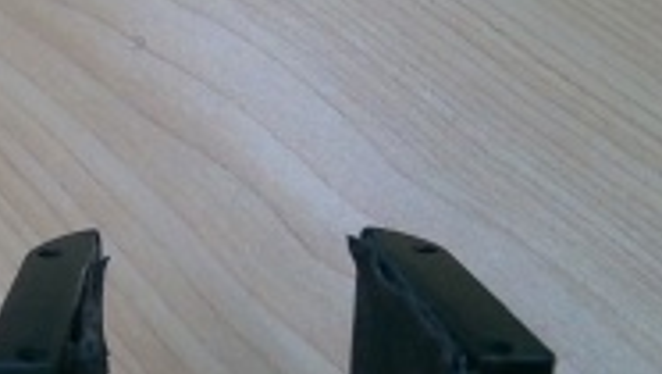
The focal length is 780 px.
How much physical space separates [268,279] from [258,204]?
0.018 meters

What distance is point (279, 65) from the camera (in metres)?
0.190

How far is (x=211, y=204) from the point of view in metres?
0.171

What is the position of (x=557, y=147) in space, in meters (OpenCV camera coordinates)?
(0.047, -0.008, 0.183)

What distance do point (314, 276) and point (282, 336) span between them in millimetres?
15

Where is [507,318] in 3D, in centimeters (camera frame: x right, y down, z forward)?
(1.7, 1.3, 8.1)

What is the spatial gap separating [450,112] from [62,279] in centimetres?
12.0

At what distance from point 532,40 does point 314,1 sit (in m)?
0.052

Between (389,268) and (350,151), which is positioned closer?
(389,268)

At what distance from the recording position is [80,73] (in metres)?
0.186

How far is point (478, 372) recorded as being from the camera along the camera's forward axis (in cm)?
7.3

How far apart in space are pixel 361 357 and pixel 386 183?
0.260ft

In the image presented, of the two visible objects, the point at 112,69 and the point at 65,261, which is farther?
the point at 112,69

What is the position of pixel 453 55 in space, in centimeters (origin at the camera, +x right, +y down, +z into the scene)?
(2.7, -3.0, 19.3)

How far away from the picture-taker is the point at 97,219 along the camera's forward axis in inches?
6.60

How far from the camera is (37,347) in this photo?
6.7 centimetres

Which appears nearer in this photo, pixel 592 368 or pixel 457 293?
pixel 457 293

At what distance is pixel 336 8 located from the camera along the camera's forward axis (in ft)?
0.652

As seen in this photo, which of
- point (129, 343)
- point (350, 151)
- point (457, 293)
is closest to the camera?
point (457, 293)

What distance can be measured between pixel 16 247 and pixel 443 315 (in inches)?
4.55

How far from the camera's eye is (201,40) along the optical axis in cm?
19.3

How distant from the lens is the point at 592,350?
6.34 inches

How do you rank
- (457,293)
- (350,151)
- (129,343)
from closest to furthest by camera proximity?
(457,293), (129,343), (350,151)
